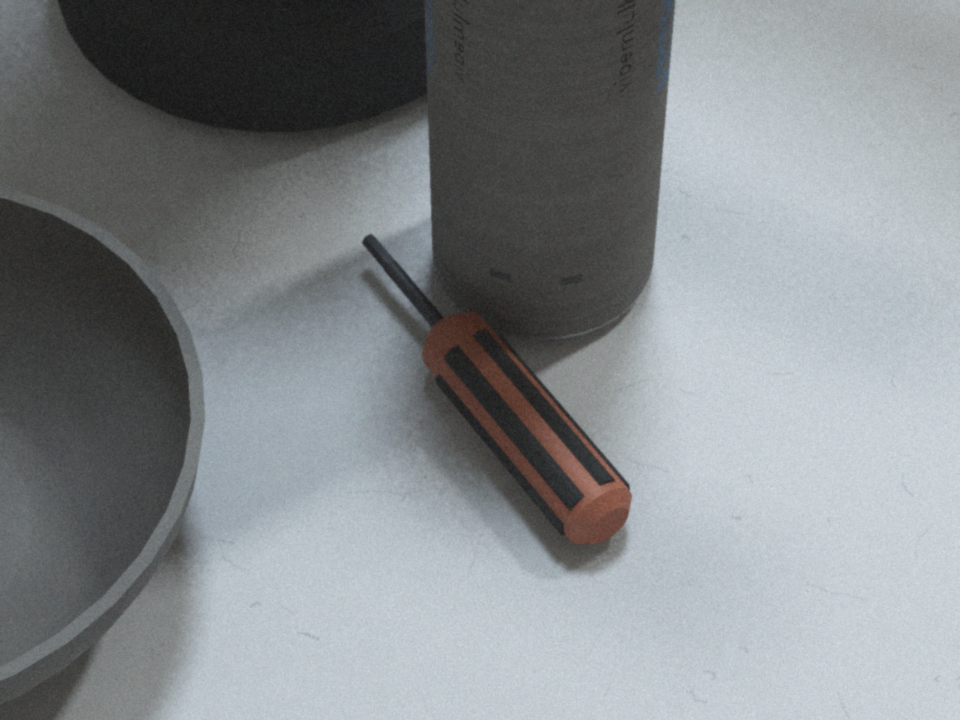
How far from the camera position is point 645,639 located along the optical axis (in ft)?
1.723

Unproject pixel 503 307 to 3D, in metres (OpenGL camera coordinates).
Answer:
(0.005, 0.012, -0.562)

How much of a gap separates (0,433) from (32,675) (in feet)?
0.298

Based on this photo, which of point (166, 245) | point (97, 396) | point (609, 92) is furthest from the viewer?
point (166, 245)

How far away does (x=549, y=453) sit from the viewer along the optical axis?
1.751ft

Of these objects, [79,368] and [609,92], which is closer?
[609,92]

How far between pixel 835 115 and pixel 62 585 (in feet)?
0.752

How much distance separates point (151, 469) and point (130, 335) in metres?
0.032

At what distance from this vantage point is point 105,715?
0.515 m

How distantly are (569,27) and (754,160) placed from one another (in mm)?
131

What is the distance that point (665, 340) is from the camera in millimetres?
574

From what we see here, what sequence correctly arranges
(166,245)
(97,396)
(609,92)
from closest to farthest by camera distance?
(609,92) → (97,396) → (166,245)

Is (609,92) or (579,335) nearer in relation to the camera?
(609,92)

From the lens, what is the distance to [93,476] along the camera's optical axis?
542 millimetres

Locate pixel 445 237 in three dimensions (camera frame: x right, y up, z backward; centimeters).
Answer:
(-0.8, 2.8, -56.0)

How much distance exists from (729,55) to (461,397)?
0.446 feet

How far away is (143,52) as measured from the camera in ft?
1.964

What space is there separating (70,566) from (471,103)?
0.436 feet

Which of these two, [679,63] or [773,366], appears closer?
[773,366]

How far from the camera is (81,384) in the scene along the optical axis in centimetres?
55.0

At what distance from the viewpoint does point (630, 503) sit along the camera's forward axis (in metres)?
0.535

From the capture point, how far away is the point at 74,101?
0.621m

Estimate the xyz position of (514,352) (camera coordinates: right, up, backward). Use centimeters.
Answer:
(0.8, 0.2, -55.7)
